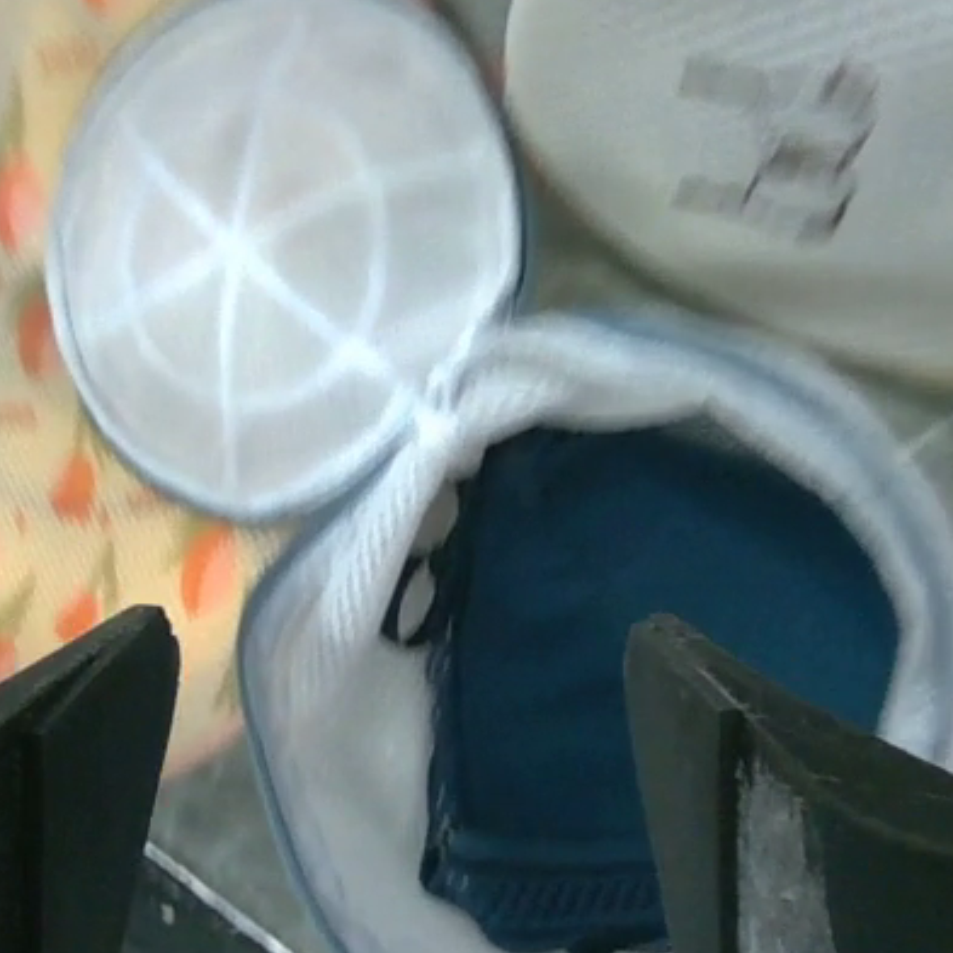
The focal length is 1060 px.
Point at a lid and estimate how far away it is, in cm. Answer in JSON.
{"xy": [282, 263], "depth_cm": 29.2}
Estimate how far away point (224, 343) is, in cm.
30.2
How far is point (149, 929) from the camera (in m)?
0.404
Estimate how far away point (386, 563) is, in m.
0.264
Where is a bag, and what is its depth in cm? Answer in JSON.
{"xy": [311, 360], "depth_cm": 29.3}
